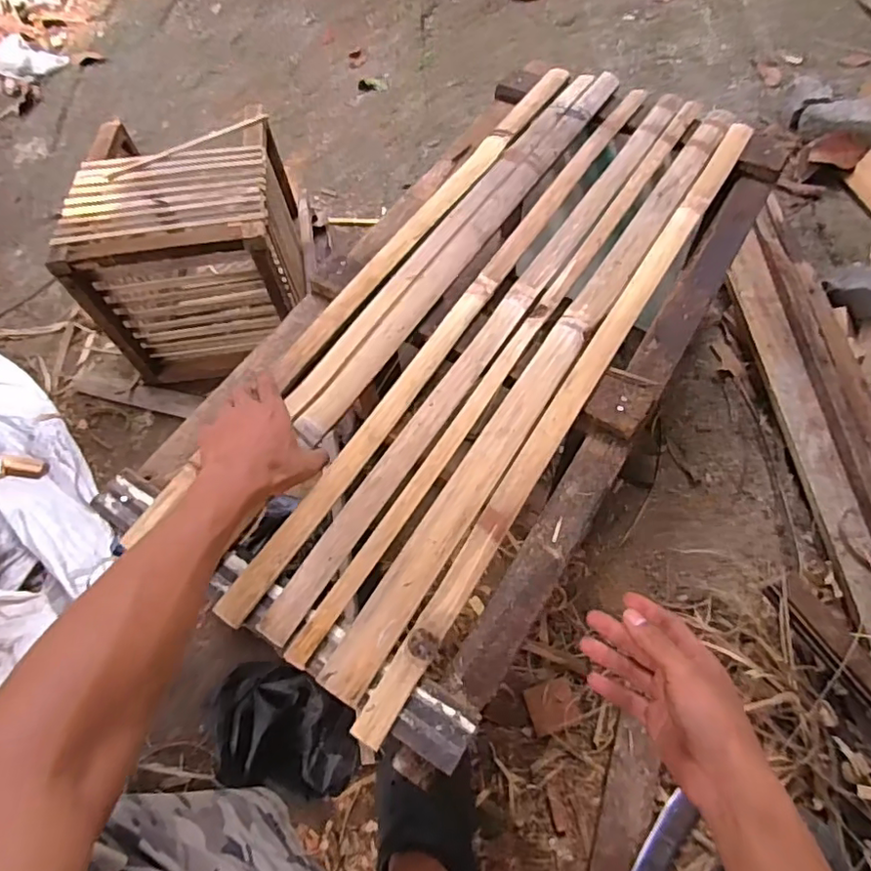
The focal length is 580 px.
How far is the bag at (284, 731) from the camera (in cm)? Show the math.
Endpoints: (214, 746), (358, 746)
Physical size ≈ 19.0 cm
Size in pixels = 358 - 214 = 144 px
Depth = focal length · physical size / size in pixels = 580 · 19.0 / 144 = 76.5 cm
